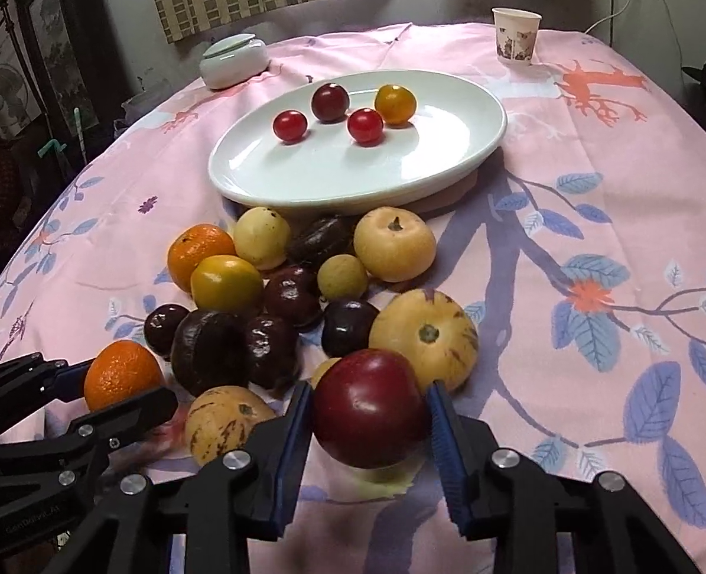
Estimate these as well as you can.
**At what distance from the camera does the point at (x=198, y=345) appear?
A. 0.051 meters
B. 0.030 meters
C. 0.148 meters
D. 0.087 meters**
C

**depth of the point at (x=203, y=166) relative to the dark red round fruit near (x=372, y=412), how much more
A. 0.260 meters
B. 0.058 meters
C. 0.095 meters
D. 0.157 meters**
A

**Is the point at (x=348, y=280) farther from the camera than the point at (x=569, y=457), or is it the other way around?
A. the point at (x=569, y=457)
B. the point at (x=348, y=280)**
B

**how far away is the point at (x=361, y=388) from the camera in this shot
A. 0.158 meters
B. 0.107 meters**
B

